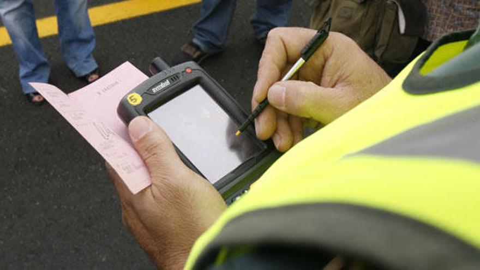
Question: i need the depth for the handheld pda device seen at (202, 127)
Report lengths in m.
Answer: 0.770m

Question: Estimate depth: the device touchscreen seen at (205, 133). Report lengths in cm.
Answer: 76.6cm

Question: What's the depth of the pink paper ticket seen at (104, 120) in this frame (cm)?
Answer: 72.8cm

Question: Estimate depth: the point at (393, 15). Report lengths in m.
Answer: 0.871m

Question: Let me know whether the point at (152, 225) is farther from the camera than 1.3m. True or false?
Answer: False

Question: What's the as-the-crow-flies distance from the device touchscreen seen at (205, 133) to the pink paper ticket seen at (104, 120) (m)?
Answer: 0.101m

